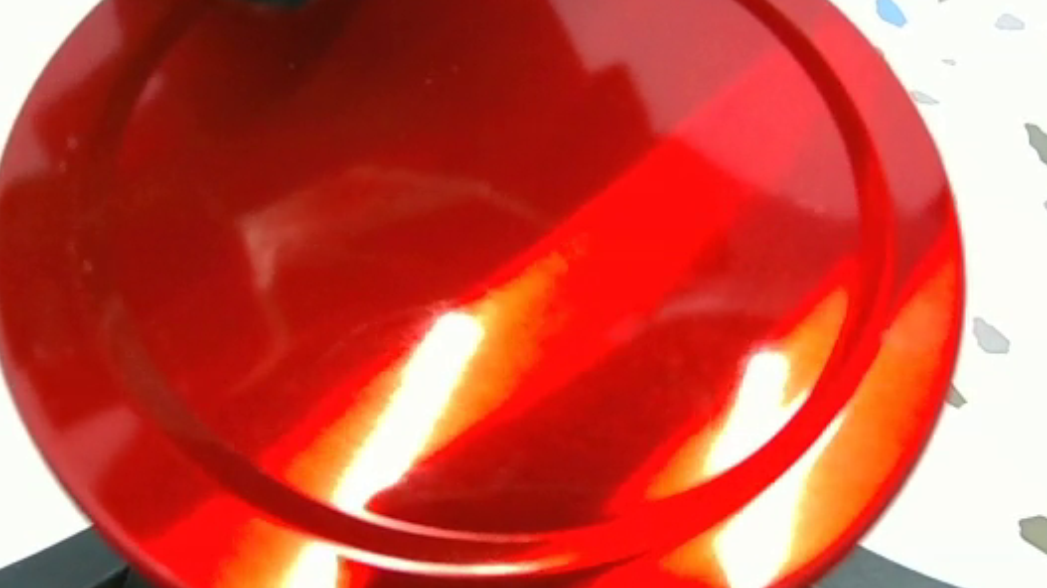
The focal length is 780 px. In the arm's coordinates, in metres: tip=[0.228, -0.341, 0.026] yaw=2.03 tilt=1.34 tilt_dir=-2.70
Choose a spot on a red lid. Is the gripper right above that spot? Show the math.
Red lid: at (436, 302)
Spot straight below the gripper: (474, 442)
Error right in the image ≈ -0.003 m
Error up in the image ≈ -0.025 m, after correcting for the viewing angle (in raw pixels, the point is above the landing spot)
Image right, in the arm's axes = (cos(yaw), sin(yaw)) = (cos(2.03), sin(2.03)) = (-0.443, 0.896)
Image up, in the arm's axes = (-sin(yaw), cos(yaw)) = (-0.896, -0.443)
Move = error right * image right + error up * image up = -0.003 * (-0.443, 0.896) + (-0.025) * (-0.896, -0.443) = (0.024, 0.008) m
New position = tip + move = (0.228, -0.341) + (0.024, 0.008) = (0.252, -0.333) m
Length of the move = sqrt(0.024^2 + 0.008^2) = 0.025 m
Lined up (within 0.02 m)? 0.025 >= 0.02, so no
